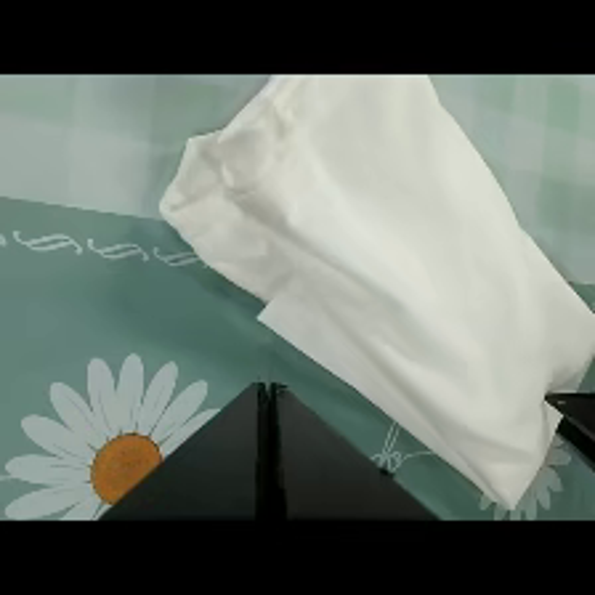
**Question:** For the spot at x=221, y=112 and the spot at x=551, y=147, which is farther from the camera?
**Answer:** The spot at x=551, y=147.

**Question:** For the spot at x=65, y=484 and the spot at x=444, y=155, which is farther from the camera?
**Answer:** The spot at x=444, y=155.

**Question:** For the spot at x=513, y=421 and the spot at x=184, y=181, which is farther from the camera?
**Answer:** The spot at x=513, y=421.

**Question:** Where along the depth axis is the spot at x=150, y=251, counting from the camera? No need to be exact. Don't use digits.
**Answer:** Thirty-four centimetres.

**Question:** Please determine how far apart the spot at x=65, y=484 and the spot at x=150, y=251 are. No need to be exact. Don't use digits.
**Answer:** Thirteen centimetres.

